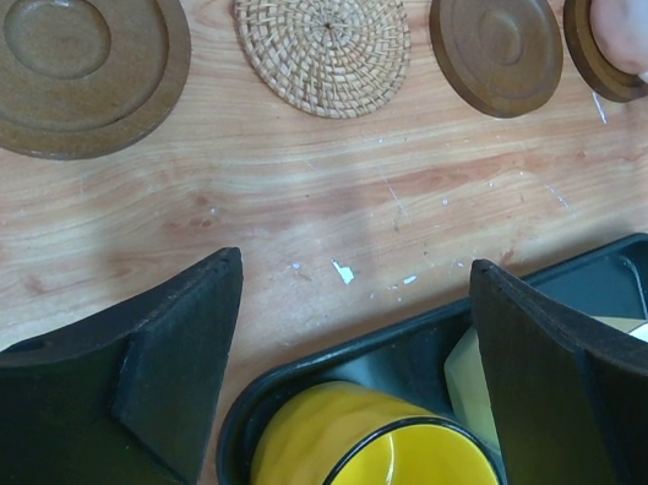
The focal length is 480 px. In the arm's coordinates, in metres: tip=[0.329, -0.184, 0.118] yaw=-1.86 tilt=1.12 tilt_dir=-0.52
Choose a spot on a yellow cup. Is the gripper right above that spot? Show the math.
Yellow cup: at (342, 440)
Spot straight below the gripper: (267, 277)
Gap right in the image ≈ 0.013 m
Gap up in the image ≈ -0.061 m
Image right, in the arm's axes = (cos(yaw), sin(yaw)) = (cos(-1.86), sin(-1.86)) = (-0.285, -0.958)
Image up, in the arm's axes = (-sin(yaw), cos(yaw)) = (0.958, -0.285)
Move = gap right · image right + gap up · image up = 0.013 · (-0.285, -0.958) + (-0.061) · (0.958, -0.285) = (-0.062, 0.005) m
Target = tip + move = (0.329, -0.184) + (-0.062, 0.005) = (0.267, -0.179) m
Distance to move = √((-0.062)² + 0.005²) = 0.062 m
Lined up (within 0.02 m)? 0.062 ≥ 0.02, so no
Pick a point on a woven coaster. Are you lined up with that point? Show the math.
Woven coaster: at (320, 17)
Spot straight below the gripper: (267, 277)
Gap right in the image ≈ 0.018 m
Gap up in the image ≈ 0.144 m
Image right, in the arm's axes = (cos(yaw), sin(yaw)) = (cos(-1.86), sin(-1.86)) = (-0.285, -0.958)
Image up, in the arm's axes = (-sin(yaw), cos(yaw)) = (0.958, -0.285)
Move = gap right · image right + gap up · image up = 0.018 · (-0.285, -0.958) + 0.144 · (0.958, -0.285) = (0.133, -0.058) m
Target = tip + move = (0.329, -0.184) + (0.133, -0.058) = (0.462, -0.242) m
Distance to move = √(0.133² + (-0.058)²) = 0.145 m
Lined up (within 0.02 m)? 0.145 ≥ 0.02, so no
